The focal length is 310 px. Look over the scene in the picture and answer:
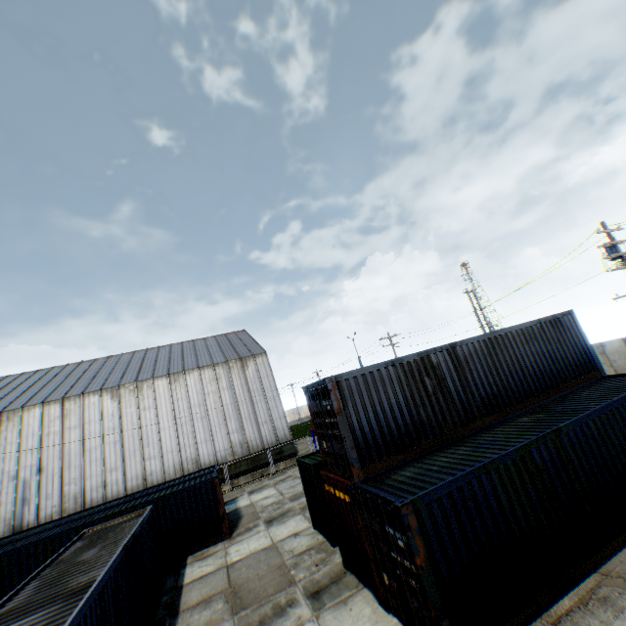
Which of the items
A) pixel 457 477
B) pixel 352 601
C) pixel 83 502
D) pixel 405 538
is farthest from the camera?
pixel 83 502

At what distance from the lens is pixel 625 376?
12.4 meters

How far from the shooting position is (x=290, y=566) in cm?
1140

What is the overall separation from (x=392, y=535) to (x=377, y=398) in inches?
143

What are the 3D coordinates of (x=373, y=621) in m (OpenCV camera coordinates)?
(1.49, 7.62, 7.73)

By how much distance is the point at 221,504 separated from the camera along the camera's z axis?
53.2 feet

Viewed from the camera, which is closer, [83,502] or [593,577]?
[593,577]

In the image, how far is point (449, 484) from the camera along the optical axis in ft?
22.8

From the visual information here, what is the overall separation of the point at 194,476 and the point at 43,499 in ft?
51.4

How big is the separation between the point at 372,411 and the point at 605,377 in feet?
35.5

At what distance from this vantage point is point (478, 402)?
10.9m

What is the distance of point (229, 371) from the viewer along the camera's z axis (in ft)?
108

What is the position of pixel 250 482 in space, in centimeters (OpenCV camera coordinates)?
(-520, 1421, 2620)

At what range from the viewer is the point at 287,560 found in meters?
11.9

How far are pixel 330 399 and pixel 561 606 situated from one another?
665 cm

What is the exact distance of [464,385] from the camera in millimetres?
10984

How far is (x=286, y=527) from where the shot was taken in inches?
593

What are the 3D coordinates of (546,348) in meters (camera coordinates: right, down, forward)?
(9.54, 1.46, 12.80)

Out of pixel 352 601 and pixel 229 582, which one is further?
pixel 229 582

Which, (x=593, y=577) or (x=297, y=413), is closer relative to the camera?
(x=593, y=577)

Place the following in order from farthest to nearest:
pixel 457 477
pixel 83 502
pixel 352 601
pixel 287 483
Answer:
1. pixel 83 502
2. pixel 287 483
3. pixel 352 601
4. pixel 457 477

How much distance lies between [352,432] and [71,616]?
696cm

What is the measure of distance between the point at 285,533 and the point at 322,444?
21.8 ft
